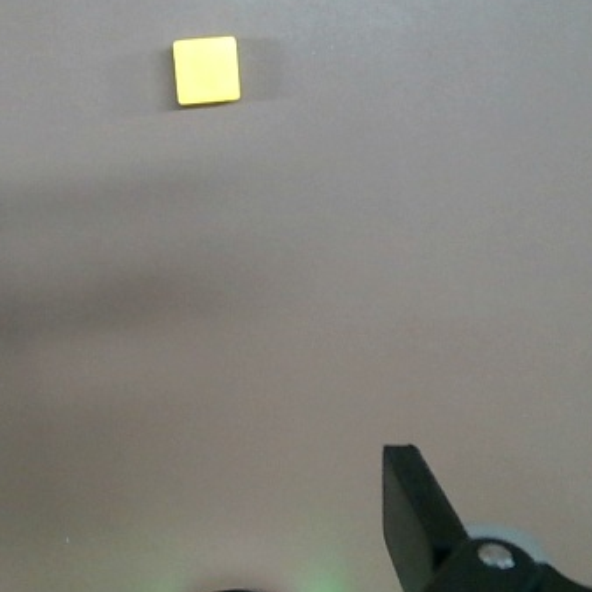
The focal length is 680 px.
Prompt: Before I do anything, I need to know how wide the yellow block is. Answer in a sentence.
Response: The width across the yellow block works out to 49 mm.

